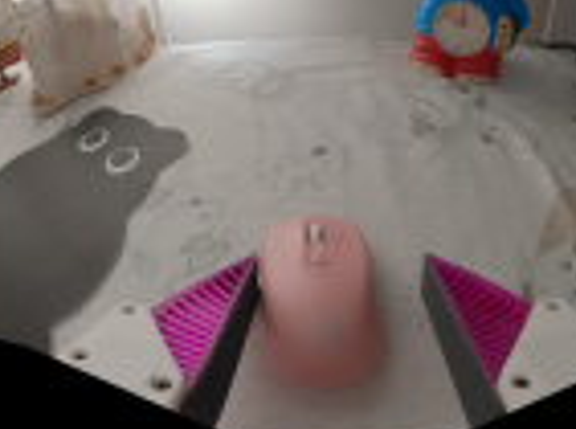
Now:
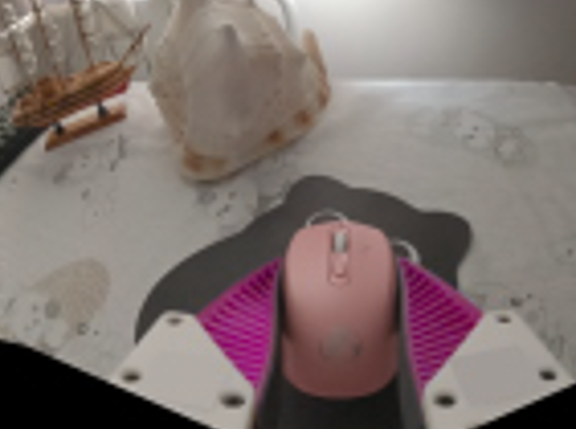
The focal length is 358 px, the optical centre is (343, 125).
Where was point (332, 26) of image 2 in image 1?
[196, 10]
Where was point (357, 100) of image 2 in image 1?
[169, 58]
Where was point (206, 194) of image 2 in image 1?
[40, 123]
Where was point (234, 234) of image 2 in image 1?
[43, 146]
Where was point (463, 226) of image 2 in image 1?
[183, 140]
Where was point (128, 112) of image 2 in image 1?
[21, 78]
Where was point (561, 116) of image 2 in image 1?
[348, 63]
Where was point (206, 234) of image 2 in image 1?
[29, 147]
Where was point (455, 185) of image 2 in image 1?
[199, 113]
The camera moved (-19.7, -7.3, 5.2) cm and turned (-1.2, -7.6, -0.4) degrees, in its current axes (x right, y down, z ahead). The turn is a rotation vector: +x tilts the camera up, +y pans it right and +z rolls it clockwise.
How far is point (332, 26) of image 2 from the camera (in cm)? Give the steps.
Same point in image 1: (196, 10)
Lens distortion: too large to triangulate
Depth ≈ 66.9 cm
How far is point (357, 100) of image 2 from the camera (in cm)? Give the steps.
Same point in image 1: (169, 58)
Lens distortion: too large to triangulate
Depth ≈ 42.0 cm
